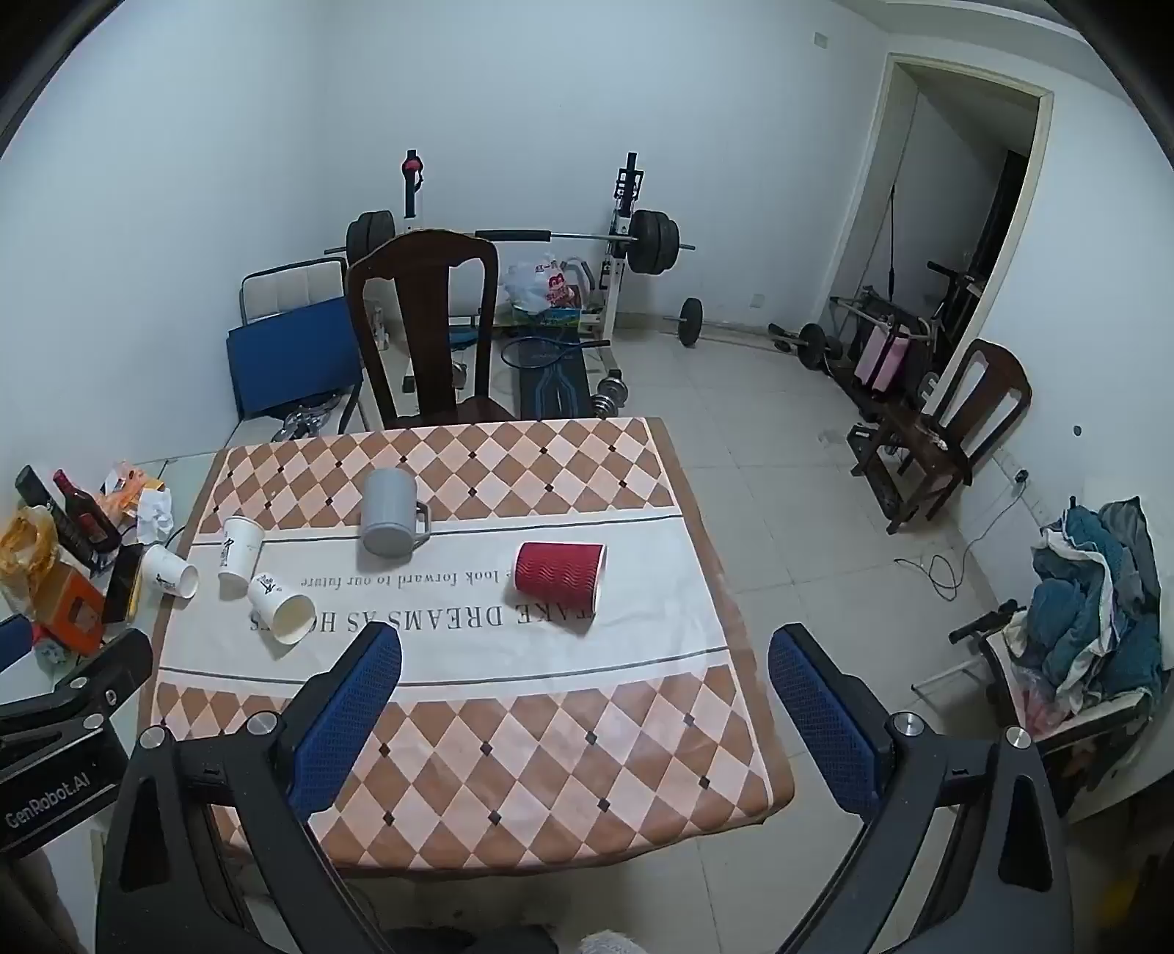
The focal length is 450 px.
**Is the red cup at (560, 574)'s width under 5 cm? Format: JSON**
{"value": false}

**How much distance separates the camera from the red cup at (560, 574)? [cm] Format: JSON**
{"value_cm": 55.1}

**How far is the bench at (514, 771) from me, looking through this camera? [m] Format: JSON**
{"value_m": 0.442}

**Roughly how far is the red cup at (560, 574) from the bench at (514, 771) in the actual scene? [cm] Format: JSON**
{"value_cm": 24.8}

